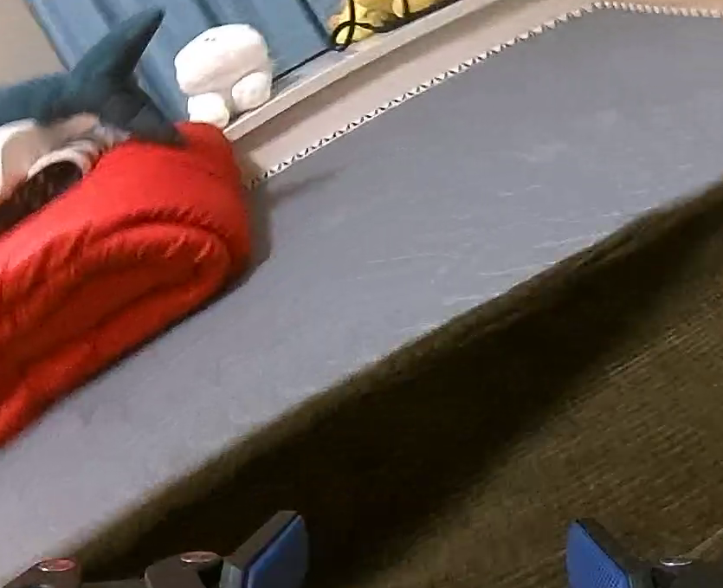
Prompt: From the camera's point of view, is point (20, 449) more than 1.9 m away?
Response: Nope

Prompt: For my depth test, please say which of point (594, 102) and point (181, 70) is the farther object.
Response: Point (181, 70)

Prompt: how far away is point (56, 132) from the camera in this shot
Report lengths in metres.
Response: 1.062 m

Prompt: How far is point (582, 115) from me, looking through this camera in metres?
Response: 0.810 m

